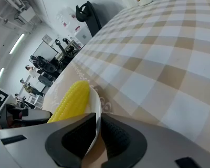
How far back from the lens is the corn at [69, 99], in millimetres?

Its depth is about 129 mm.

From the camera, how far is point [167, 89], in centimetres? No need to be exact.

Estimated at 8 cm.

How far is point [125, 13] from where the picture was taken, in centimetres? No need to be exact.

Somewhere near 38 cm.

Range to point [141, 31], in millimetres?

Approximately 177 mm.

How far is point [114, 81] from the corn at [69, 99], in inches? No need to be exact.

Around 3 in.

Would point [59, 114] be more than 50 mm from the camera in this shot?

yes

